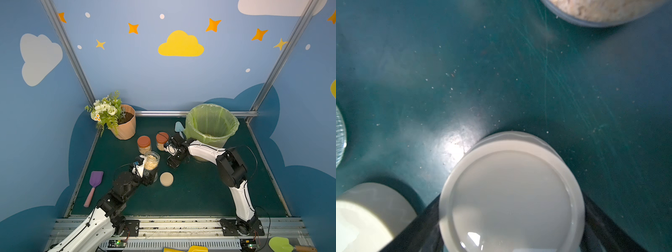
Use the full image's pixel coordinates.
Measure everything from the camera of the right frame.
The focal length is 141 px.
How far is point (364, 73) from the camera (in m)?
0.104
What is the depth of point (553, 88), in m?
0.089
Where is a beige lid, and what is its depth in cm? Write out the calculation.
Location: (512, 194)
Edges: (442, 191), (581, 191)
Apparent size = 581 - 442 = 139 px
Actual size ≈ 7.1 cm
Distance = focal length × actual size / apparent size = 141 × 7.1 / 139 = 7.2 cm
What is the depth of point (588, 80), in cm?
8.6
